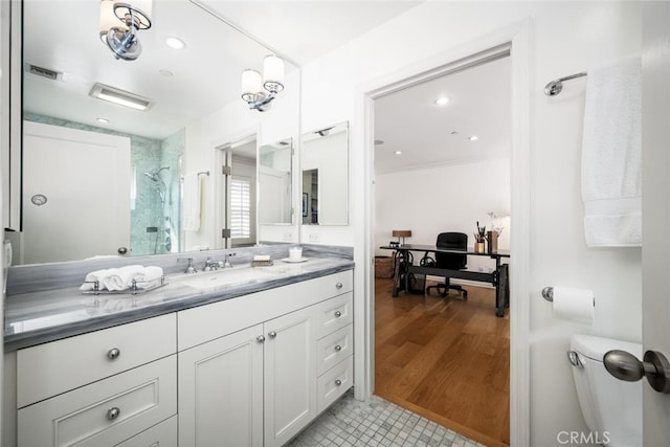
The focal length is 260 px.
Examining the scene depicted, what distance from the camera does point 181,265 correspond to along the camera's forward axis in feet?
4.77

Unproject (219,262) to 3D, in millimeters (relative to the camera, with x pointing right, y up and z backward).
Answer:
(-728, -244, -1642)

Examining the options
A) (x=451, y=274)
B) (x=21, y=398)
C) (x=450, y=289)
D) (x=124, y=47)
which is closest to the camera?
(x=21, y=398)

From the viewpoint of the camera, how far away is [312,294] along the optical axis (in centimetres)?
142

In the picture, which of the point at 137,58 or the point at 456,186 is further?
the point at 456,186

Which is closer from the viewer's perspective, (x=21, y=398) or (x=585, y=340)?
(x=21, y=398)

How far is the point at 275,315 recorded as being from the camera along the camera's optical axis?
1.22 metres

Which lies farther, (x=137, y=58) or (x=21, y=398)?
(x=137, y=58)

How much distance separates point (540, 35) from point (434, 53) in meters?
0.48

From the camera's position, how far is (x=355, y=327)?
175 centimetres

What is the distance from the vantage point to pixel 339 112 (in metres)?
1.88

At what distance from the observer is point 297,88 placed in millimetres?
2125

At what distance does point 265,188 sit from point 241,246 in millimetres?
496

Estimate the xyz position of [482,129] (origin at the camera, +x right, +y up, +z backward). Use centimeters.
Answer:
(204, 130, -361)

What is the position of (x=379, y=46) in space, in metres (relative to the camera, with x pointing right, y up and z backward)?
(0.29, 1.15, -1.69)

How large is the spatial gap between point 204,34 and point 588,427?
273 cm

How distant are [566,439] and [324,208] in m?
1.74

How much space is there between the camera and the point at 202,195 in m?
1.61

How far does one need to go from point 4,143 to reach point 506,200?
587cm

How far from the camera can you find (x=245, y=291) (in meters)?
1.10

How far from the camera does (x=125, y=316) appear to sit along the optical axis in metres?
0.78

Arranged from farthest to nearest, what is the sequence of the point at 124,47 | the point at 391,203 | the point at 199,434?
the point at 391,203
the point at 124,47
the point at 199,434

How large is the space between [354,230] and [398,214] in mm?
4631
